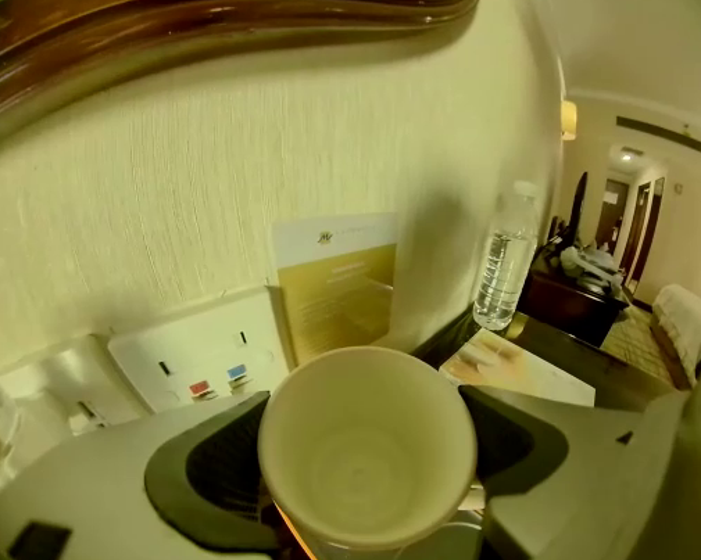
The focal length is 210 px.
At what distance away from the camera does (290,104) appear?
0.087 metres

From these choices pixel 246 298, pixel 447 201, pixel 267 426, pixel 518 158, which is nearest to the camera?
pixel 267 426

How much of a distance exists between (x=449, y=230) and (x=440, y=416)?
189 mm

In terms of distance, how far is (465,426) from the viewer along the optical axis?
7.3cm

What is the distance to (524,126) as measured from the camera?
30.6 cm

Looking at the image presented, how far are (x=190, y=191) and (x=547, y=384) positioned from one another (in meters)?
0.339

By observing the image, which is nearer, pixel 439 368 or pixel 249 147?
pixel 249 147

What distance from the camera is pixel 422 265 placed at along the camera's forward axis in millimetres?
201

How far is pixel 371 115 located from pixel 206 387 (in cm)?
19.1

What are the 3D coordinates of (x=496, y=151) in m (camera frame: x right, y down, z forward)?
(0.209, -0.191, 0.240)

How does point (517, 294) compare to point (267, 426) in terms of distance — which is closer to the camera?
point (267, 426)

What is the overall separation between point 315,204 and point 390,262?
81 mm

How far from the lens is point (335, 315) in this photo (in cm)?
15.0

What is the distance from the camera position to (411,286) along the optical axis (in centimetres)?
20.0

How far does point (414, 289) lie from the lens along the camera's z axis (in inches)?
8.06

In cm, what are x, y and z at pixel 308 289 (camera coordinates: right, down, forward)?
(-2.6, 0.6, 13.0)

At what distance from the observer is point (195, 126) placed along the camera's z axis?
2.65 inches
